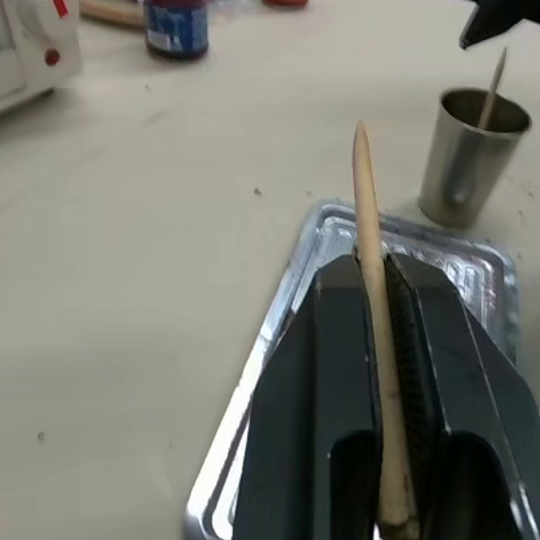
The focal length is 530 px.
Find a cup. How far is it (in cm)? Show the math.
Position in the image: (472, 155)
Endpoints: (425, 214), (496, 93)
Apparent span = √((496 - 425)² + (214 - 93)²) = 140 px
Real span ≈ 9.8 cm
Distance from the camera = focal length × real span / apparent span = 530 × 9.8 / 140 = 37.1 cm
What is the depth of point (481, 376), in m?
0.07
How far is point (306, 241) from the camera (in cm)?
34.3
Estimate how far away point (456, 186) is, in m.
0.37
